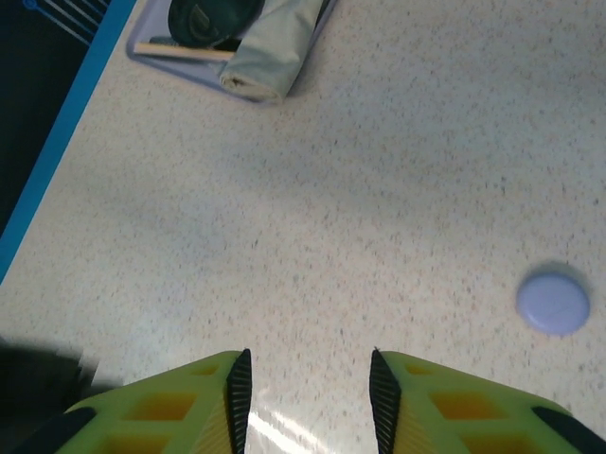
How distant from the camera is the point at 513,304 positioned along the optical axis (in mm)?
313

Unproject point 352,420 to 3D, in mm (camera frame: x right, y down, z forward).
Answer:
(45, 176, 342)

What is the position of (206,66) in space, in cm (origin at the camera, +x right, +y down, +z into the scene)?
(-13.0, -22.0, 49.4)

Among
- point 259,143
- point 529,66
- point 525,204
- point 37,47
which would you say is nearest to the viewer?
point 525,204

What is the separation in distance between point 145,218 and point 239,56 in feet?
0.78

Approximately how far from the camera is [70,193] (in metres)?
0.56

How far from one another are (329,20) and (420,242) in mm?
291

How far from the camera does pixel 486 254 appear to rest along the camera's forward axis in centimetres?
32.8

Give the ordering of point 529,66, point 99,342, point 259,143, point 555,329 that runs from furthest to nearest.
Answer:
point 99,342, point 259,143, point 529,66, point 555,329

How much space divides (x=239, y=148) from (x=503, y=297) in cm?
32.7

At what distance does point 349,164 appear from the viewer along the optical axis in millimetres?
395

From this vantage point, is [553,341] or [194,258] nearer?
[553,341]

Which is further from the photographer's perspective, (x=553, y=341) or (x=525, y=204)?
(x=525, y=204)

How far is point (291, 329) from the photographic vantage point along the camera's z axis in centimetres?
38.3

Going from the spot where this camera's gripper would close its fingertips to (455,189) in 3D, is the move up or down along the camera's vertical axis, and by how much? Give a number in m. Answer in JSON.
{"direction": "up", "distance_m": 0.074}

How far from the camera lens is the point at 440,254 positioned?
0.34 metres

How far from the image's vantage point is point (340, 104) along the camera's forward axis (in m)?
0.41

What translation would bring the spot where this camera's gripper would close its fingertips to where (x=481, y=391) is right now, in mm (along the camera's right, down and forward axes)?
(31, -5, -26)

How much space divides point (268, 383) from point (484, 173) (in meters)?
0.29

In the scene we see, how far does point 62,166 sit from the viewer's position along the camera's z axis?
57.8 cm

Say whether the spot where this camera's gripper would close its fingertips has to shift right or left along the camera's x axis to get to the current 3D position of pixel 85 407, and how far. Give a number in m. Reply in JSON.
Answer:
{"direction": "left", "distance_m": 0.039}

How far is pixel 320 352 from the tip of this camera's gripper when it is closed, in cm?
28.7

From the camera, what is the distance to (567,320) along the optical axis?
0.28m

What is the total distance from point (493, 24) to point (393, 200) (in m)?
0.20

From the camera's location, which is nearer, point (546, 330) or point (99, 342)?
point (546, 330)

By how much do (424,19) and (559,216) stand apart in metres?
0.25

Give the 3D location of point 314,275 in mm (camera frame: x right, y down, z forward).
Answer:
(11, 47, 385)
